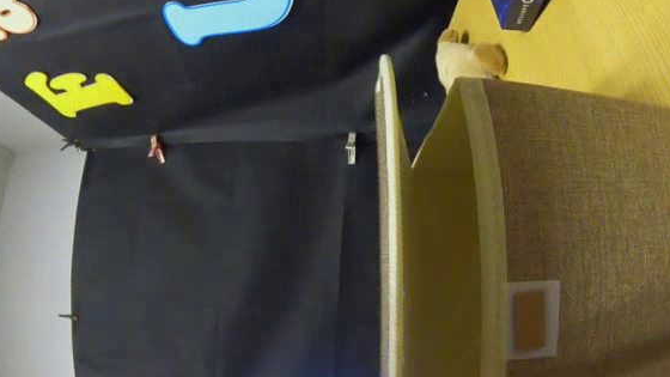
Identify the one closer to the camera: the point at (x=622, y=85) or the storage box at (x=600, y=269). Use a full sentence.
Out of the point at (x=622, y=85) and the storage box at (x=600, y=269), closest to the camera is the storage box at (x=600, y=269).
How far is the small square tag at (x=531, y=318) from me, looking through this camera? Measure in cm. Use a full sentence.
The camera sees the small square tag at (x=531, y=318) at a depth of 15.4 cm.
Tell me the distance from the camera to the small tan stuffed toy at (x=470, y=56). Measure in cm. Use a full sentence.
In camera coordinates, the small tan stuffed toy at (x=470, y=56) has a depth of 53.6 cm.
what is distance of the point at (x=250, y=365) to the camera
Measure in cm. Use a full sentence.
The point at (x=250, y=365) lies at roughly 101.0 cm from the camera.
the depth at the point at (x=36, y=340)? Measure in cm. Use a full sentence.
In camera coordinates, the point at (x=36, y=340) has a depth of 112.5 cm.
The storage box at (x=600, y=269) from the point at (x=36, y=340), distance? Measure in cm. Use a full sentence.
A string stretched from the storage box at (x=600, y=269) to the point at (x=36, y=340) would measure 176.4 cm.
